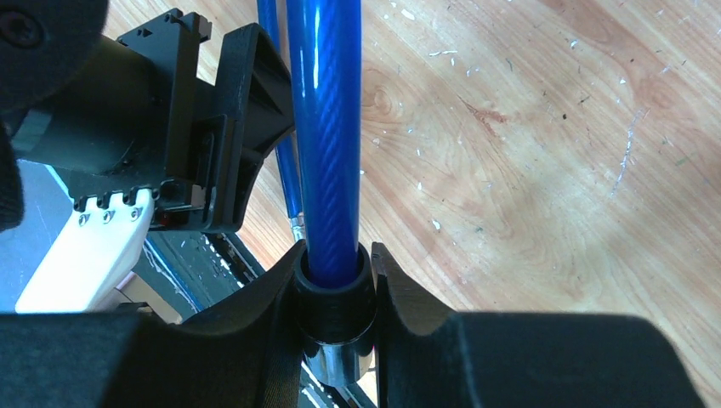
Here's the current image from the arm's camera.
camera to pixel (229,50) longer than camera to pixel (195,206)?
Yep
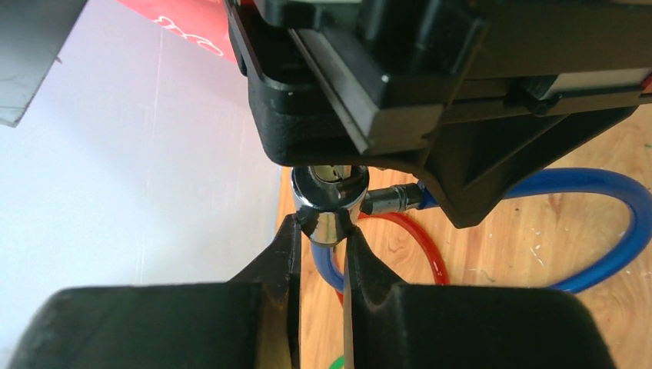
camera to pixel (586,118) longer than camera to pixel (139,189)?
Nope
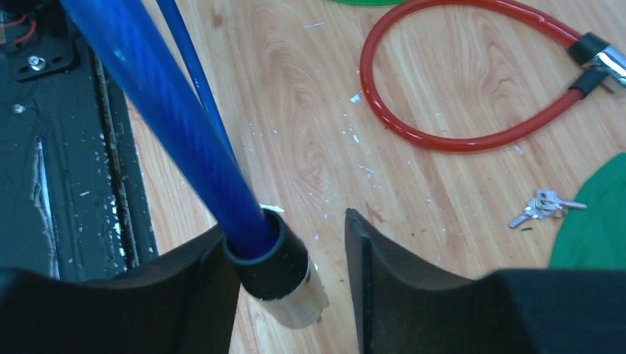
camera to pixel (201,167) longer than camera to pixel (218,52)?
Nope
